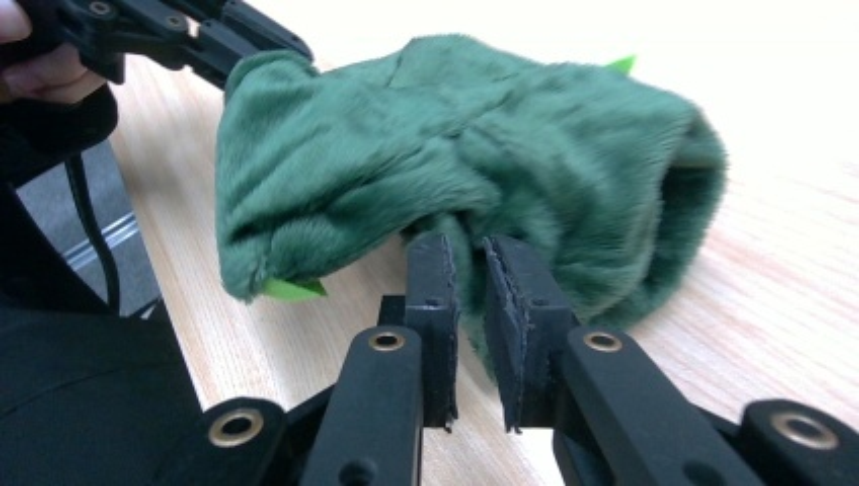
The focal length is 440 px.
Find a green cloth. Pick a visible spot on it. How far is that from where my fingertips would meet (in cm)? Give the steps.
Where the fingertips would meet: pixel (463, 268), depth ≈ 11.2 cm
Green cloth: pixel (460, 140), depth ≈ 13.7 cm
Forward = object depth - fingertip depth = 13.7 - 11.2 = 2.5 cm
Right of the fingertips ≈ 0.1 cm
Down from the fingertips ≈ -3.8 cm
Straight-line distance = √(forward² + right² + down²) = √(2.5² + 0.1² + (-3.8)²) = 4.5 cm
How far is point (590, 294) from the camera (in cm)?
13.1
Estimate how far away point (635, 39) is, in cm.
25.8
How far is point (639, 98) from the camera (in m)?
0.130
